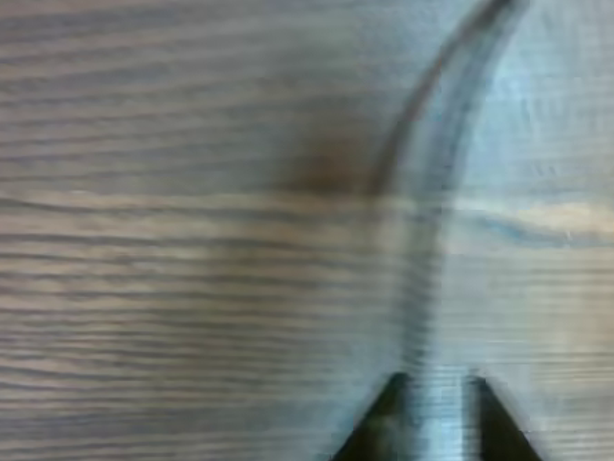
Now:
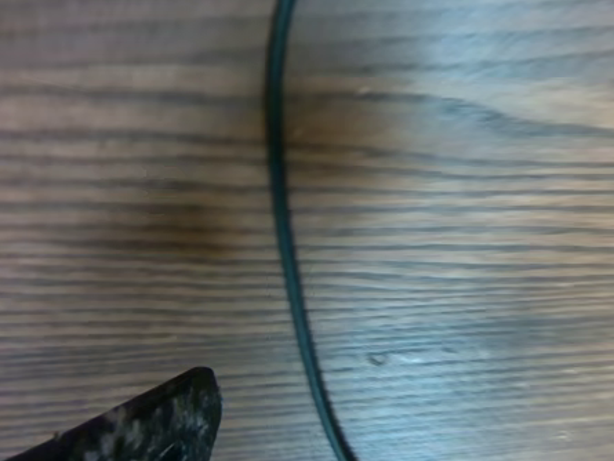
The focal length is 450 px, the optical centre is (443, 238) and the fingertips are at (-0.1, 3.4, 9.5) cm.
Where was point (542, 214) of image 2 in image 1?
[558, 305]
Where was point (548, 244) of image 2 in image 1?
[563, 330]
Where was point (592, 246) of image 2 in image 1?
[599, 331]
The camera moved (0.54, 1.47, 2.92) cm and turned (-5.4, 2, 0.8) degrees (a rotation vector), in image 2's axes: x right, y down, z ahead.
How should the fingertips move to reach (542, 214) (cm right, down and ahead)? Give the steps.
Match in image 1: (558, 305)
Lens distortion: small
Without the rotation = (558, 305) rotated by (5.4, -2, -0.8) degrees = (541, 260)
Parallax in y = 260 - 214 = 46 px
Pixels from centre = 260 - 238 = 22 px
Depth = (focal length * move down - pixels from centre * move ahead) / parallax = (450 * 1.47 - 22 * 2.92) / 46 = (661.5 - 64.24) / 46 = 597.26 / 46 = 13.0 cm
Right of the camera = (x - centre x) * depth / focal length = (542 - 443) * 13.0 / 450 = 2.9 cm
Down from the camera = (y - centre y) * depth / focal length = (214 - 238) * 13.0 / 450 = -0.7 cm
Offset = (right, down, depth) - fingertips = (2.9, -0.7, 13.0) - (-0.1, 3.4, 9.5) = (3.0, -4.1, 3.5) cm
Would the fingertips close on that exact spot? no
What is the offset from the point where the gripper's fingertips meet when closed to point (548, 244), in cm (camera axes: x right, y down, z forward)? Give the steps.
Match in image 1: (563, 330)
Lens distortion: small
Without the rotation = (563, 330) rotated by (5.4, -2, -0.8) degrees = (546, 284)
Parallax in y = 284 - 244 = 40 px
Pixels from centre = 284 - 238 = 46 px
Depth = (focal length * move down - pixels from centre * move ahead) / parallax = (450 * 1.47 - 46 * 2.92) / 40 = (661.5 - 134.32) / 40 = 527.18 / 40 = 13.2 cm
Right of the camera = (x - centre x) * depth / focal length = (548 - 443) * 13.2 / 450 = 3.1 cm
Down from the camera = (y - centre y) * depth / focal length = (244 - 238) * 13.2 / 450 = 0.2 cm
Offset = (right, down, depth) - fingertips = (3.1, 0.2, 13.2) - (-0.1, 3.4, 9.5) = (3.2, -3.2, 3.7) cm
Would the fingertips close on that exact spot? no
